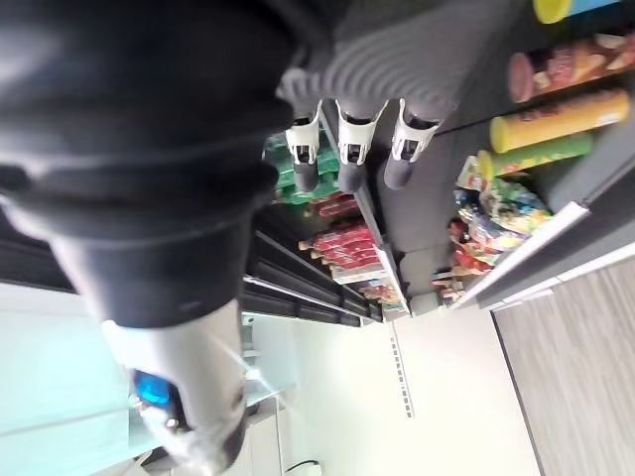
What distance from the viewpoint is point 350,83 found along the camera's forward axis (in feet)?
0.275

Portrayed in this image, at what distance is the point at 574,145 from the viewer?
1.585 feet

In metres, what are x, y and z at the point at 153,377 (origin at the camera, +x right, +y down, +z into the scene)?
(-0.047, 0.038, 0.090)

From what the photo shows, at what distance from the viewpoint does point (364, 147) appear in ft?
0.597

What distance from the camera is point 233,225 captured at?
71 millimetres

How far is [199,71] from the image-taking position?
0.156 feet

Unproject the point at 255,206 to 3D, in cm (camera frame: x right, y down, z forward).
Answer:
(-1.3, -1.0, 7.1)

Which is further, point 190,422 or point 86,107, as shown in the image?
point 190,422

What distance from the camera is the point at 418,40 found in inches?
2.98

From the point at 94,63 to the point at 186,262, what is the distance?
4.0 cm

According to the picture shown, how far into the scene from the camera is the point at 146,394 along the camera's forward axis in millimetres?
93

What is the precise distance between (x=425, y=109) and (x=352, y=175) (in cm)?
11.1

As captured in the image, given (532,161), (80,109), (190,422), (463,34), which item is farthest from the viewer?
(532,161)

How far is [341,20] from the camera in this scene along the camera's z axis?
66 mm

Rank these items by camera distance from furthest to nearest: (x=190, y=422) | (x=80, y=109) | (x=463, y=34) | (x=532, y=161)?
1. (x=532, y=161)
2. (x=190, y=422)
3. (x=463, y=34)
4. (x=80, y=109)

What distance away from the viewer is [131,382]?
93mm

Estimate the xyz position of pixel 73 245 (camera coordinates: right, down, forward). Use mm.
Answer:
(-49, -1, 63)

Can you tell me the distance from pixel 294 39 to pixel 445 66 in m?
0.058

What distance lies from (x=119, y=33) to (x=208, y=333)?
0.071 m

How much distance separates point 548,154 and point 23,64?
64.8cm

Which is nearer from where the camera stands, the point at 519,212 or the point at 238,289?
the point at 238,289

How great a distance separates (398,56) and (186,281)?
78 millimetres

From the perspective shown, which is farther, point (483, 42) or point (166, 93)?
point (483, 42)
